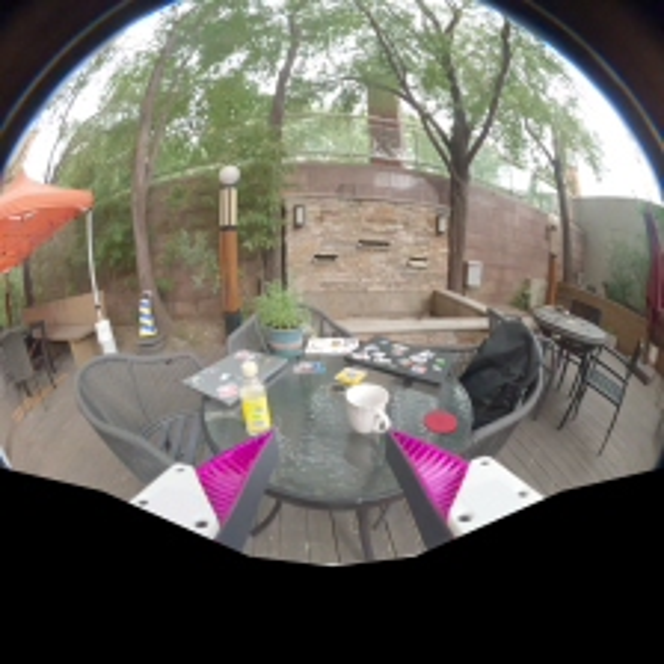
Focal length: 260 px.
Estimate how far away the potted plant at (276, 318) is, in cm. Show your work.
Physical size: about 17.1 cm
Endpoints: (259, 318), (306, 318)
Size in pixels = 306 - 259 = 47 px
Depth = focal length * physical size / size in pixels = 260 * 17.1 / 47 = 94.6 cm
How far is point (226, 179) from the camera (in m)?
2.144
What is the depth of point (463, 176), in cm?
321.3
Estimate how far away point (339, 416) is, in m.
0.712
